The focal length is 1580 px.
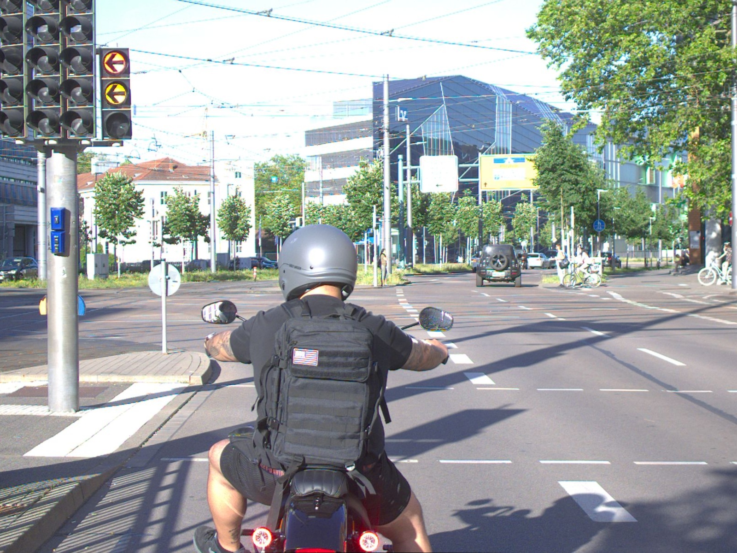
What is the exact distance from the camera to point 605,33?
214 ft

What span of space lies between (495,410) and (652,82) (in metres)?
52.3

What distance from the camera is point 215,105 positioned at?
44023mm

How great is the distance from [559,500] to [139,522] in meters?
2.64

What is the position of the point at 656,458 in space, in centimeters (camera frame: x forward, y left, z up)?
(1164, -212, -133)

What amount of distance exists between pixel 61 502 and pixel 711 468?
4.79m

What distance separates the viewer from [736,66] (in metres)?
63.6

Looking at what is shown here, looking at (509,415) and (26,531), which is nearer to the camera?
(26,531)

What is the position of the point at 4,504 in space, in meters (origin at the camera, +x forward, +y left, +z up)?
(8.51, 1.96, -1.22)

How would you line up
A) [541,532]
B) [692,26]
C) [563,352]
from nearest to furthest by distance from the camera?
[541,532] → [563,352] → [692,26]

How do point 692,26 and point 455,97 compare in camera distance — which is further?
point 692,26

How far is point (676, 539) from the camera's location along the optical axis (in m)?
8.47

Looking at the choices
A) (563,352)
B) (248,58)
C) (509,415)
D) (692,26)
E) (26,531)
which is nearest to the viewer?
(26,531)

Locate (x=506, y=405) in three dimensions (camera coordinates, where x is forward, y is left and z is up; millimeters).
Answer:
(15413, -1350, -1253)

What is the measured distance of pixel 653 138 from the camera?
229 feet

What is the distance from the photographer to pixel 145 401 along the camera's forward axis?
15.3 metres

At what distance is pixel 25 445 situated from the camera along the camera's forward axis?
11.8 meters

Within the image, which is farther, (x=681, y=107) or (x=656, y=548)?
(x=681, y=107)

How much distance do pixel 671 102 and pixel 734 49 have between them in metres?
8.75

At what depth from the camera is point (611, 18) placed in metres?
67.0

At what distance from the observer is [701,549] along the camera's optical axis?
8.08 metres

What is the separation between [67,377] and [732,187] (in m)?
52.5

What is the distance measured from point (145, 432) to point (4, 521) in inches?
186
